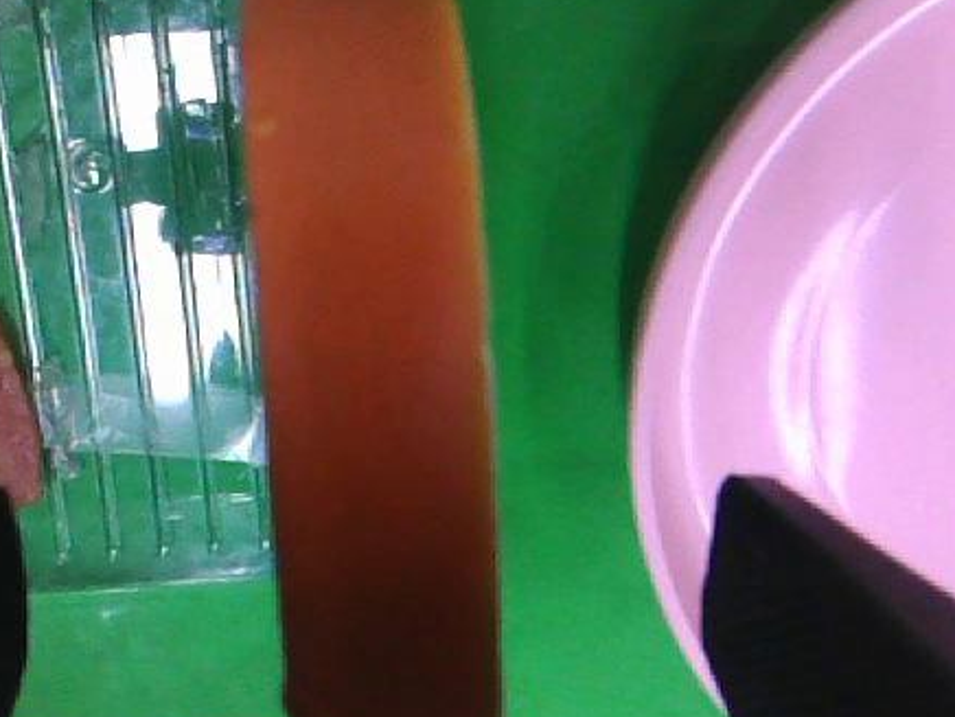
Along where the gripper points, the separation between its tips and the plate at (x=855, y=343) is 10.2 centimeters.
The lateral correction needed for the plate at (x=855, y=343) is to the right.
